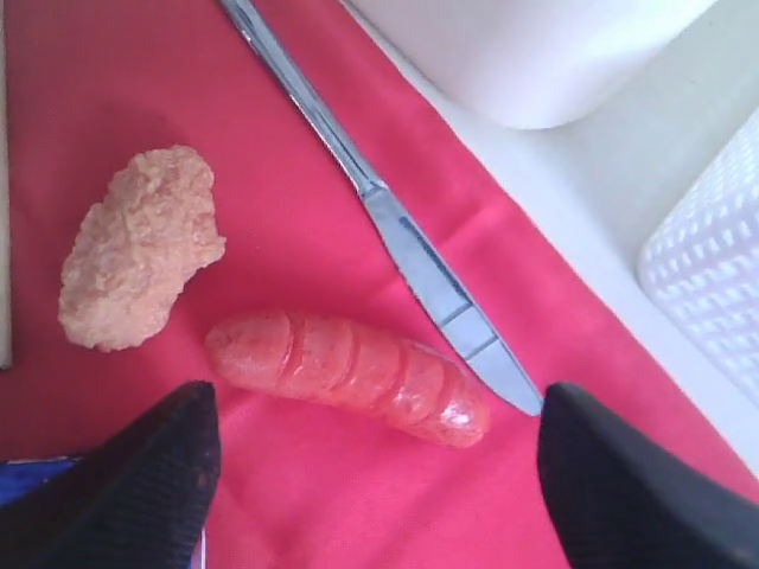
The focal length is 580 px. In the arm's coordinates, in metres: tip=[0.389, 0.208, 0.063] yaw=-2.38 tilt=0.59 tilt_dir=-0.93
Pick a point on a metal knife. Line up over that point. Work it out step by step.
Metal knife: at (403, 254)
Where the gripper would land: (360, 415)
Gap right in the image ≈ 0.016 m
Gap up in the image ≈ 0.056 m
Image right, in the arm's axes = (cos(yaw), sin(yaw)) = (cos(-2.38), sin(-2.38)) = (-0.724, -0.690)
Image up, in the arm's axes = (-sin(yaw), cos(yaw)) = (0.690, -0.724)
Move = gap right * image right + gap up * image up = 0.016 * (-0.724, -0.690) + 0.056 * (0.690, -0.724) = (0.027, -0.052) m
New position = tip + move = (0.389, 0.208) + (0.027, -0.052) = (0.416, 0.156) m
Distance to move = sqrt(0.027^2 + (-0.052)^2) = 0.059 m
Already lined up (within 0.02 m)? 0.059 >= 0.02, so no
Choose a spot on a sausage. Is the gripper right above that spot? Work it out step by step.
Sausage: at (345, 371)
Where the gripper would land: (360, 415)
Gap right in the image ≈ -0.005 m
Gap up in the image ≈ 0.013 m
Image right, in the arm's axes = (cos(yaw), sin(yaw)) = (cos(-2.38), sin(-2.38)) = (-0.724, -0.690)
Image up, in the arm's axes = (-sin(yaw), cos(yaw)) = (0.690, -0.724)
Move = gap right * image right + gap up * image up = -0.005 * (-0.724, -0.690) + 0.013 * (0.690, -0.724) = (0.013, -0.006) m
New position = tip + move = (0.389, 0.208) + (0.013, -0.006) = (0.402, 0.202) m
Distance to move = sqrt(0.013^2 + (-0.006)^2) = 0.014 m
Lined up (within 0.02 m)? 0.014 < 0.02, so yes
